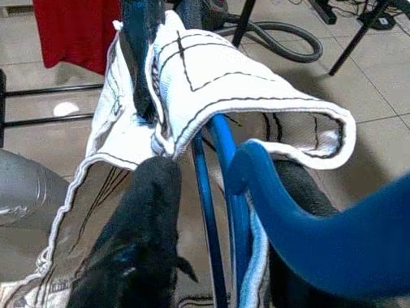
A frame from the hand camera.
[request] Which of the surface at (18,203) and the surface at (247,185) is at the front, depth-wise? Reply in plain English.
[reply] The surface at (247,185) is closer.
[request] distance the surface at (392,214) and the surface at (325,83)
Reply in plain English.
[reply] I'd say 138.0 cm.
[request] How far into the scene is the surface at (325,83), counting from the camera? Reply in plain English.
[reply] Approximately 133.7 cm.
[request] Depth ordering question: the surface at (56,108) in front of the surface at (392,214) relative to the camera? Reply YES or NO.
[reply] NO
